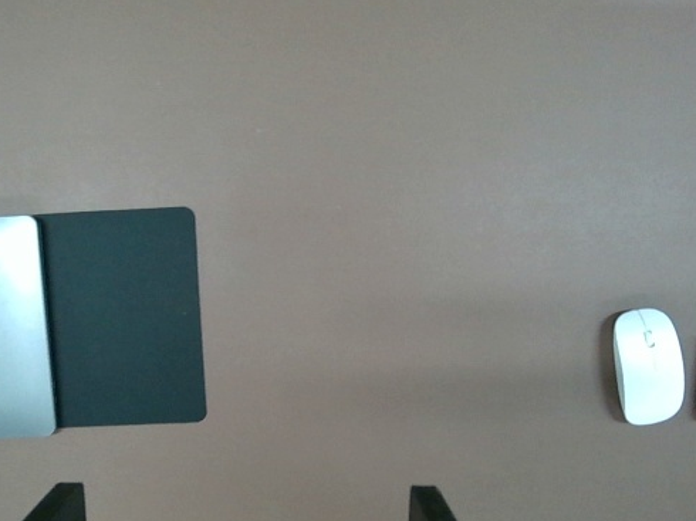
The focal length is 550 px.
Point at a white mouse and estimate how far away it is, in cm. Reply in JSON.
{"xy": [648, 347], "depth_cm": 51.1}
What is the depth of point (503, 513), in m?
0.547
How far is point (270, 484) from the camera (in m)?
0.543
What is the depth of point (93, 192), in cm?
51.6
